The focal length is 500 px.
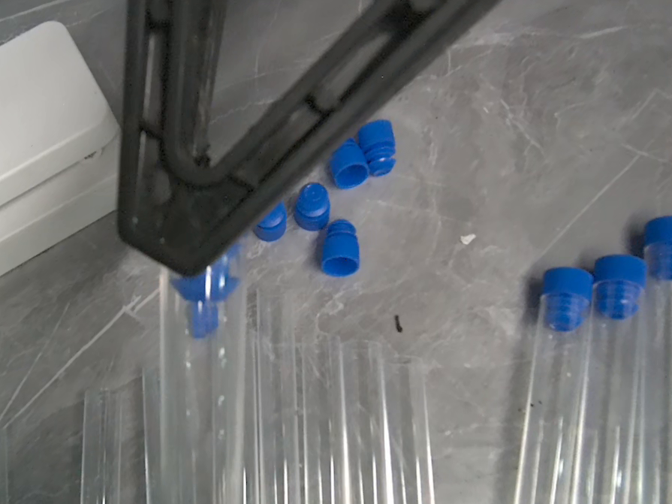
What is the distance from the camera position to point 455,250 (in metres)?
0.232

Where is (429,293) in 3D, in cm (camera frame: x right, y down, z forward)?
(3.5, 1.6, 22.4)

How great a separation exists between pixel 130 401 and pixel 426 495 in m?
0.119

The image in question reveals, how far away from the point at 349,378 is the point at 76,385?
0.379 ft

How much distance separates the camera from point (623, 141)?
0.842 feet

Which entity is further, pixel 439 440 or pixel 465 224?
pixel 465 224

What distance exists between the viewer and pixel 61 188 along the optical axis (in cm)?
20.2

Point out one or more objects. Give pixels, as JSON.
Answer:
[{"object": "clear test tube", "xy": [199, 428]}, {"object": "stopper", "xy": [205, 312]}]

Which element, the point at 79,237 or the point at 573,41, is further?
the point at 573,41

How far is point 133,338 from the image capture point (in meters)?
0.206

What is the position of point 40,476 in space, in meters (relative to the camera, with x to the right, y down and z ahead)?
(-0.120, 0.086, 0.182)

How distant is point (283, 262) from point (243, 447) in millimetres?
75

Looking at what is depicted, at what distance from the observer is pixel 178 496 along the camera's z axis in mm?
185

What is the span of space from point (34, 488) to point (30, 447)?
0.051 feet

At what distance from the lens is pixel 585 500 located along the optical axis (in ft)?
0.654

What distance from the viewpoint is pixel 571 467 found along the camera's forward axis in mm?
203

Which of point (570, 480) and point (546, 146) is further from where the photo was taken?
point (546, 146)

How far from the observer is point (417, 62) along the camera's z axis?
7.6 cm
